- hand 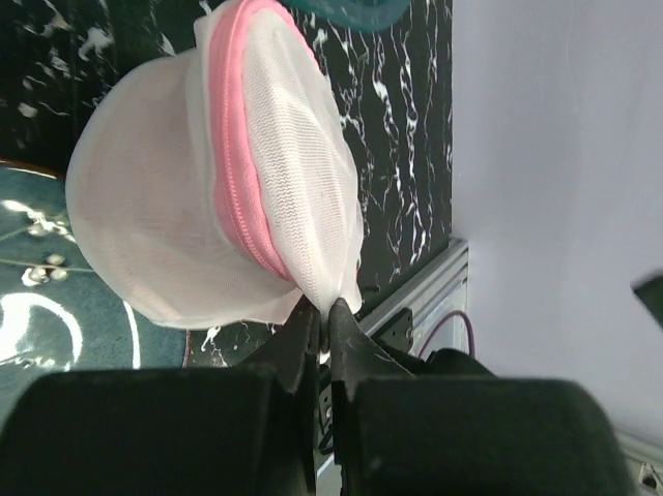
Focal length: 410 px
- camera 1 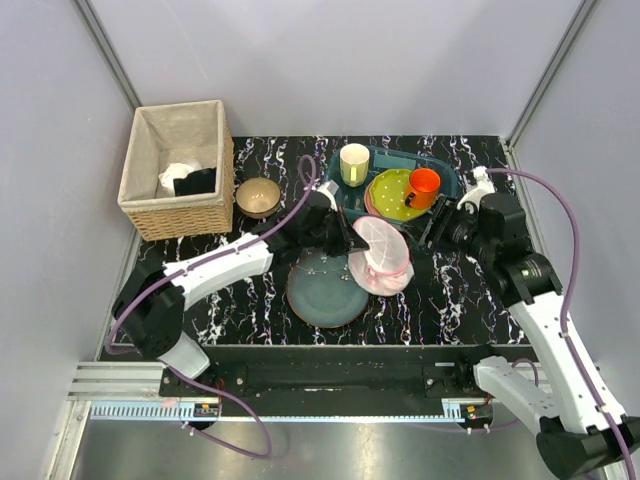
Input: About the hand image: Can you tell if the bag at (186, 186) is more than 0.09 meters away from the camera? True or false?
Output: true
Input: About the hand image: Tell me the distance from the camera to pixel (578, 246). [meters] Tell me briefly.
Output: 0.589 meters or so.
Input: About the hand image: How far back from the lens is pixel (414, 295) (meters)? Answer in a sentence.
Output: That's 0.582 meters.
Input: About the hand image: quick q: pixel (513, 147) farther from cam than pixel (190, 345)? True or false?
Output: true
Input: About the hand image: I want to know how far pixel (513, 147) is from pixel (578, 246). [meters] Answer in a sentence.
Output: It's about 0.175 meters.
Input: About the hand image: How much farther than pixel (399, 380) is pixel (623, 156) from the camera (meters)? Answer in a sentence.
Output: That's about 0.475 meters.
